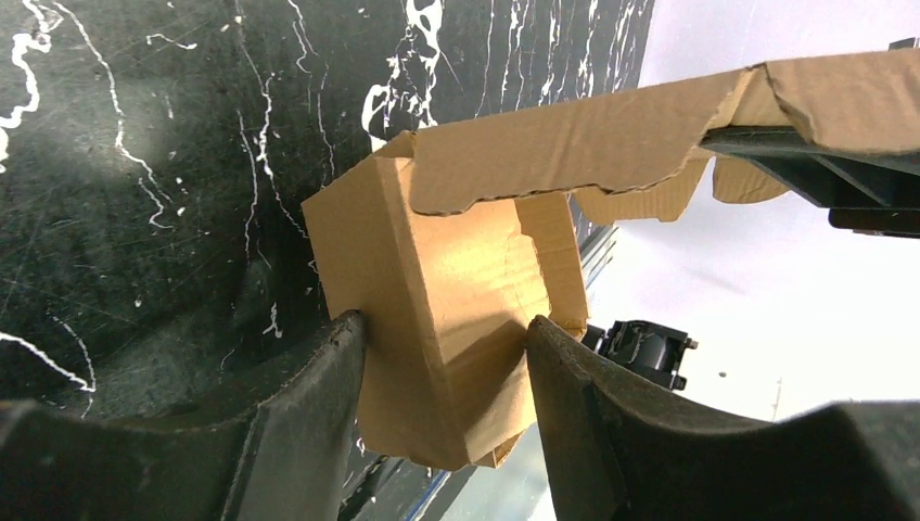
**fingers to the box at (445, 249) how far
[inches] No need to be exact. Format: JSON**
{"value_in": 1}

